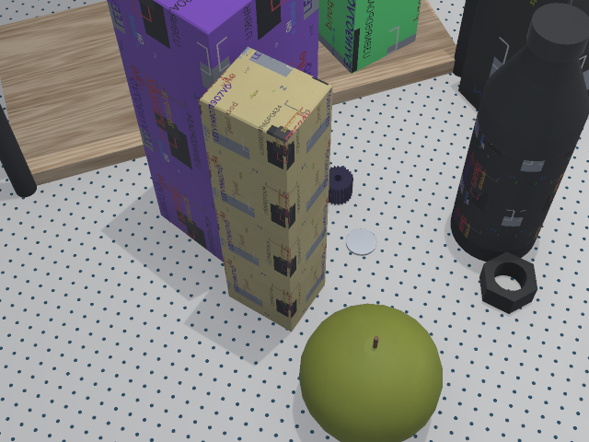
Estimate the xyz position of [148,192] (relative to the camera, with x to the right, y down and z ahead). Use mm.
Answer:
(-104, -20, 600)

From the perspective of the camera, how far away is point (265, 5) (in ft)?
1.333

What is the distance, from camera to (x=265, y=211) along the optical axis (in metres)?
0.438

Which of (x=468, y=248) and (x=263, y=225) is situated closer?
(x=263, y=225)

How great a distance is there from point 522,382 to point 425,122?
0.212 m

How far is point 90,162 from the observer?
0.604 metres

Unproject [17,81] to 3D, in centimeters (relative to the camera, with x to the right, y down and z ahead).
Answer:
(-21.1, -10.6, 64.3)

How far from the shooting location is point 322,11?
0.633m

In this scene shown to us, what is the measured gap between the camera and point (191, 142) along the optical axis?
1.549 ft

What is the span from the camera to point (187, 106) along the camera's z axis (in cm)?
44.6

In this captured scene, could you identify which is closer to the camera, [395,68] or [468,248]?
[468,248]

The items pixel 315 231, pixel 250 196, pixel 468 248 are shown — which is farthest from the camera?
pixel 468 248

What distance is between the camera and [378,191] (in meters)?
0.598

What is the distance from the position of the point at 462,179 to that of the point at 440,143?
0.090 meters

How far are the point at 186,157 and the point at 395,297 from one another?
6.57 inches

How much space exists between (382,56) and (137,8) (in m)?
0.280

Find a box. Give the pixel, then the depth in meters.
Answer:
[270, 182], 0.413 meters

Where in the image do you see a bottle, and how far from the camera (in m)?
[524,137], 0.459 m

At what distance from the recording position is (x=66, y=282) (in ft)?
1.837
